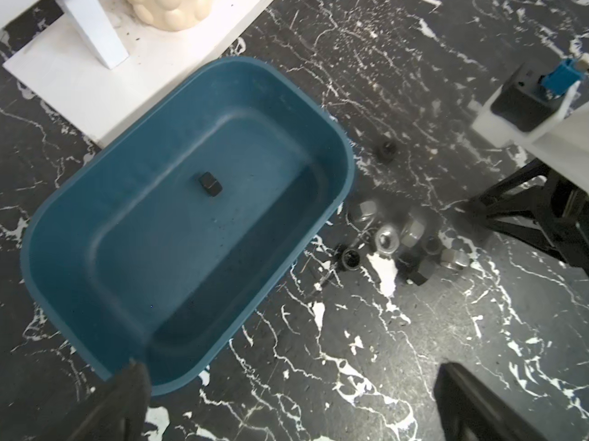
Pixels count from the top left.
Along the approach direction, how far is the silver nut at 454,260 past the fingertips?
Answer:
16.7 cm
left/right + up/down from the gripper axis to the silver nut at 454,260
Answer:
right 14.6 cm, down 8.1 cm
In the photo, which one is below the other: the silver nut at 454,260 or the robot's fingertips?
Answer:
the robot's fingertips
